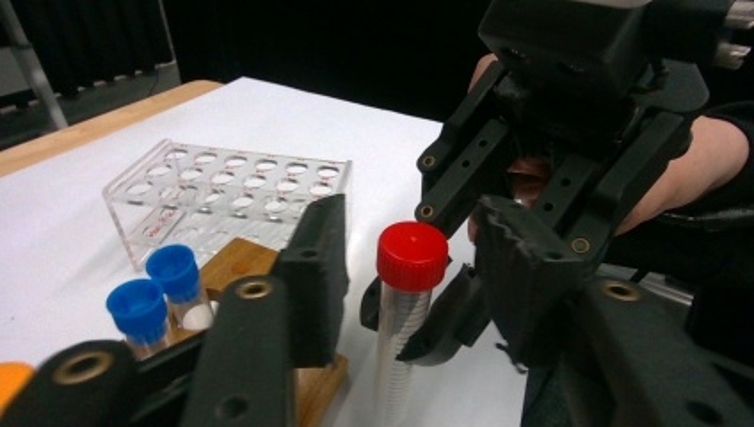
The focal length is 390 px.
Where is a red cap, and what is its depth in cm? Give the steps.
Location: (411, 249)
Edge pixels: (377, 257), (447, 257)
Apparent size = 447 - 377 = 70 px
Real size ≈ 2.0 cm
Depth = focal length * real size / apparent size = 390 * 2.0 / 70 = 11.1 cm
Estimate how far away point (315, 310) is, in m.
0.074
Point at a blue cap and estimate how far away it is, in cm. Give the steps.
Location: (171, 262)
Edge pixels: (165, 248), (182, 300)
Apparent size = sqrt((182 - 165)^2 + (300 - 248)^2) = 55 px
Real size ≈ 2.0 cm
Depth = focal length * real size / apparent size = 390 * 2.0 / 55 = 14.2 cm
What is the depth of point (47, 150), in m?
0.456
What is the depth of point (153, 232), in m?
0.271
